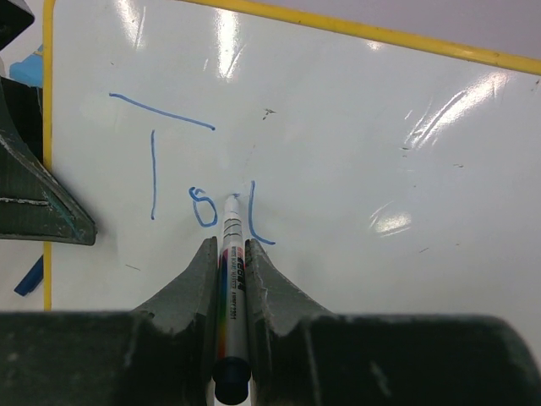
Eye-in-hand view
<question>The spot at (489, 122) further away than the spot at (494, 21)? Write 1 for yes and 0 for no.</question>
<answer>0</answer>
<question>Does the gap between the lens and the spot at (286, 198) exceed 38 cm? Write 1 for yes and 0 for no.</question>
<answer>0</answer>
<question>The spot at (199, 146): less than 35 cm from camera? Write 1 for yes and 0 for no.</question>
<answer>1</answer>
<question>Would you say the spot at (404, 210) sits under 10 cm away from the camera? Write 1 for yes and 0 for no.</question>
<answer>0</answer>
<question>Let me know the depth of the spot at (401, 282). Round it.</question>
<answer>22 cm.</answer>
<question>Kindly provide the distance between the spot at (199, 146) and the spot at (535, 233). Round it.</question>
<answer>Estimated: 18 cm.</answer>
